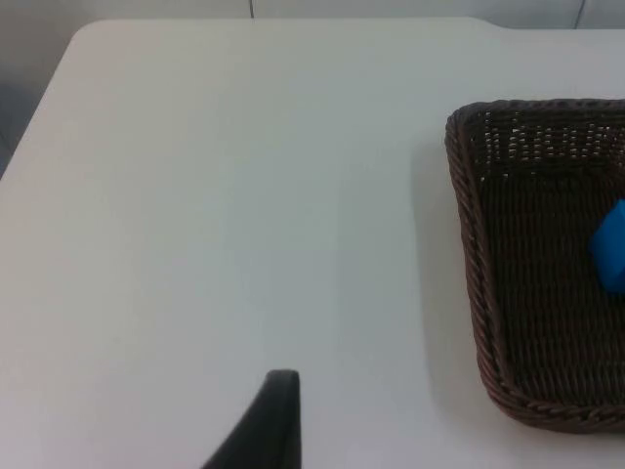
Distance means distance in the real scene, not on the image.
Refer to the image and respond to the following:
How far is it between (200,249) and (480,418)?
25.5 cm

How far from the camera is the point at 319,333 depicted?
0.448m

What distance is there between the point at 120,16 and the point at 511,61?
18.19 inches

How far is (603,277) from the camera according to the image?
456 millimetres

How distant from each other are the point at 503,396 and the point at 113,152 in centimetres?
42.1

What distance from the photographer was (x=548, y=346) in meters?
0.430

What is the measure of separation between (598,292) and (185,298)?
0.317 meters

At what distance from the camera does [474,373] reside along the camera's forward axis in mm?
425

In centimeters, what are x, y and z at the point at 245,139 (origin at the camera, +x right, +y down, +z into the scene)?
(-7.0, -10.5, 59.2)

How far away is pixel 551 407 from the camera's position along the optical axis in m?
0.339

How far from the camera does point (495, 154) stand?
0.532m

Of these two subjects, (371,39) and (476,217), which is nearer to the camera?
(476,217)

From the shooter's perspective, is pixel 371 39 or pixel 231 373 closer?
pixel 231 373

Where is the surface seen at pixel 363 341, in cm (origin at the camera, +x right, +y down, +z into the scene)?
(3.5, 7.1, 44.3)

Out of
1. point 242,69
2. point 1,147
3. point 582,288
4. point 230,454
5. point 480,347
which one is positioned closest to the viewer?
point 230,454

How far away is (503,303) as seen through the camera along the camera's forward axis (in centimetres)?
45.4

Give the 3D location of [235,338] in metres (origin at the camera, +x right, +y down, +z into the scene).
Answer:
(-0.060, 0.070, 0.447)

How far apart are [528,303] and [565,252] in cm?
6.4

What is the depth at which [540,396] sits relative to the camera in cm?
40.6

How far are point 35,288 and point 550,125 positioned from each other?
447 millimetres

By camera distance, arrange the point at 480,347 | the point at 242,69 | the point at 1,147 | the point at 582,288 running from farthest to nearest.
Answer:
the point at 1,147, the point at 242,69, the point at 582,288, the point at 480,347

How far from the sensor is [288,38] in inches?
27.95

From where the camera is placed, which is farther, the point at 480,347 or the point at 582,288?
the point at 582,288
